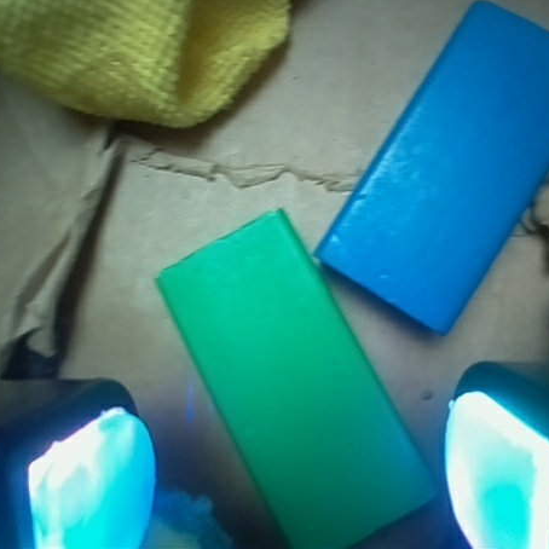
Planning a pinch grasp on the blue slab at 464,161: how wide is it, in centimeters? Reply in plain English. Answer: The real-world width of the blue slab at 464,161 is close to 3 cm.
